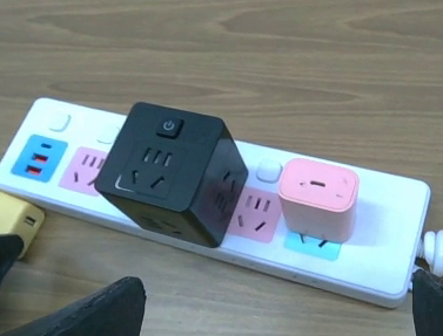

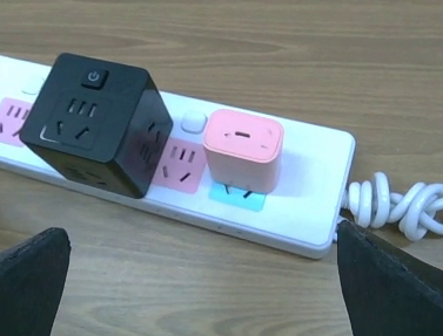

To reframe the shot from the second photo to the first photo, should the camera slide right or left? left
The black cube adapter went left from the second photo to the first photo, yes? no
